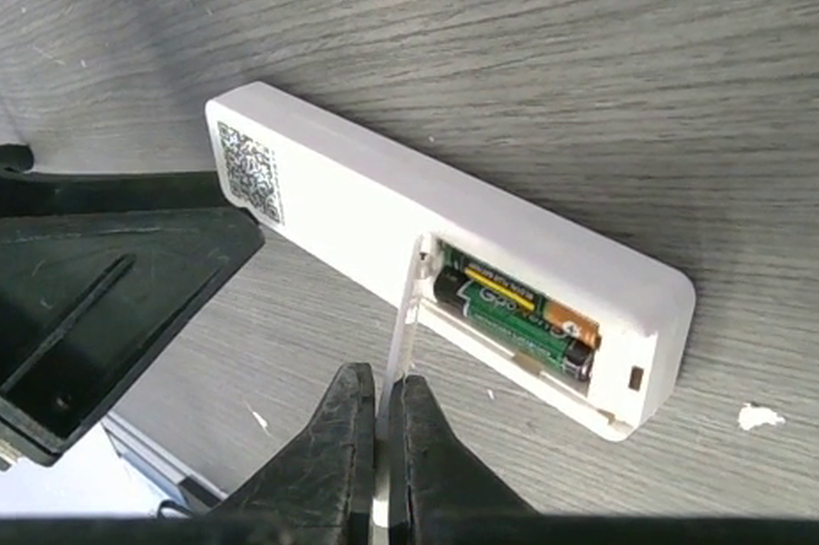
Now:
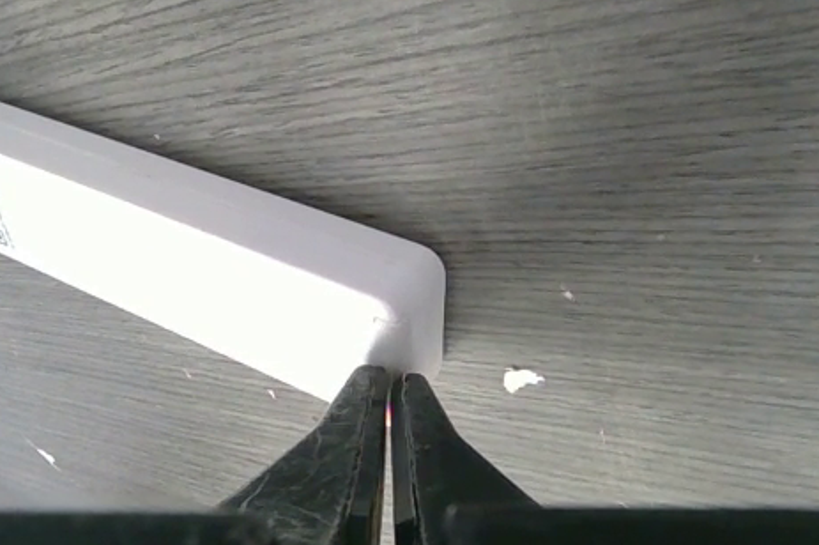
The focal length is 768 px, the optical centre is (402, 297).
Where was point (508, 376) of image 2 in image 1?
[744, 411]
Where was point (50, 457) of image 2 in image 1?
[263, 421]
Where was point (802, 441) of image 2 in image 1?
out of view
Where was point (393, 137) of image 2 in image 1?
[668, 161]
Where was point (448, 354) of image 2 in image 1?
[682, 380]
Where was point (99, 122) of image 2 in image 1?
[380, 122]
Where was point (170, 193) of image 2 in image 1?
[440, 192]
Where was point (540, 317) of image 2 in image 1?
[793, 357]
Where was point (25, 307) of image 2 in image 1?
[273, 281]
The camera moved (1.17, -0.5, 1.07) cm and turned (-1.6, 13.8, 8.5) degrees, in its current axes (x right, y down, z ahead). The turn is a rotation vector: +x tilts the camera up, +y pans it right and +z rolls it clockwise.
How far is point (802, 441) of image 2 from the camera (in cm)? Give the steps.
Same point in image 1: out of view, so can't triangulate
Depth ~ 13.3 cm
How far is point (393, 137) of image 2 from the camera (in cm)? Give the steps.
Same point in image 1: (668, 161)
Lens distortion: small
Without the rotation = (668, 161) rotated by (1.6, -13.8, -8.5) degrees = (452, 123)
Parallax in x = 452 - 393 = 59 px
Pixels from centre = 452 - 402 = 50 px
Depth = (focal length * move right - pixels from centre * move ahead) / parallax = (768 * 1.17 - 50 * 1.07) / 59 = (898.56 - 53.5) / 59 = 845.06 / 59 = 14.3 cm
